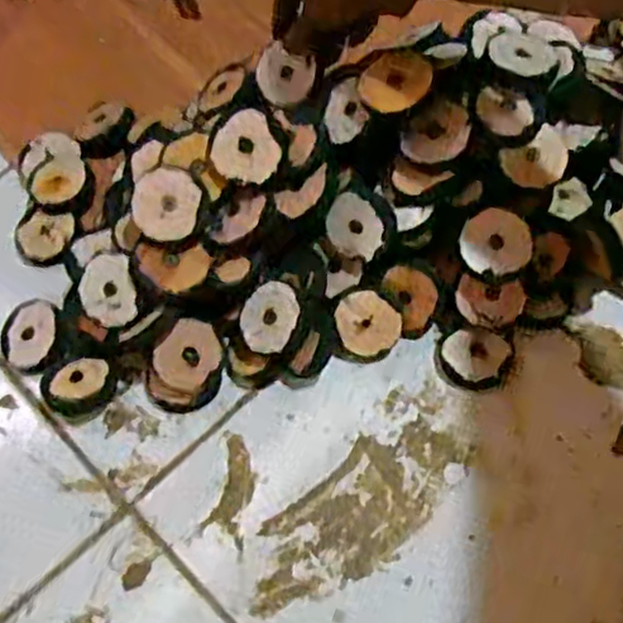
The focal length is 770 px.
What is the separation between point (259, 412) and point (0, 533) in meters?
0.188

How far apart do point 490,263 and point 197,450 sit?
9.21 inches

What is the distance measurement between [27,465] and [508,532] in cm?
32.6

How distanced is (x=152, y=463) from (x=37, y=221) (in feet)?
0.708

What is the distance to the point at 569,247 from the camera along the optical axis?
52.7 centimetres

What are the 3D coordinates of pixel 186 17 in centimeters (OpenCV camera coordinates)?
(-11.5, -27.2, 73.0)

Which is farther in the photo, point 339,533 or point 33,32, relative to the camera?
point 33,32

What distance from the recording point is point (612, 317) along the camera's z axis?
553mm

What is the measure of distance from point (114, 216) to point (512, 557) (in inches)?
13.97

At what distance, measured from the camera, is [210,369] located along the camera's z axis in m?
0.527

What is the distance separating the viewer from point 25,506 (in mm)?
525

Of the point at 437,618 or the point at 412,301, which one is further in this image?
the point at 412,301

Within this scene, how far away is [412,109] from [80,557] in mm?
359

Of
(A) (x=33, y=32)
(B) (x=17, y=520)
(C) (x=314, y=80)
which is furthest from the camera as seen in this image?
(A) (x=33, y=32)

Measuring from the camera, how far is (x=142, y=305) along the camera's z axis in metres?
0.513

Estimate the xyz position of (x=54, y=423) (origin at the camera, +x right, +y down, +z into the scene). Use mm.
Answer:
(-179, 79, 549)

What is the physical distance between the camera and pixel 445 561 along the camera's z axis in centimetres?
48.0

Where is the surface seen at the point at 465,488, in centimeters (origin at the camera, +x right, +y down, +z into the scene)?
(10.2, 11.7, 50.3)

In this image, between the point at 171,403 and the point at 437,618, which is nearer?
the point at 437,618

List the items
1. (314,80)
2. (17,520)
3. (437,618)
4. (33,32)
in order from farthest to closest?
(33,32) > (314,80) > (17,520) > (437,618)

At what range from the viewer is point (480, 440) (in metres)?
0.518

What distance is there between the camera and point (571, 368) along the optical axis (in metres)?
0.537

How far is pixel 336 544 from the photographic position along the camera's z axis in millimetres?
494
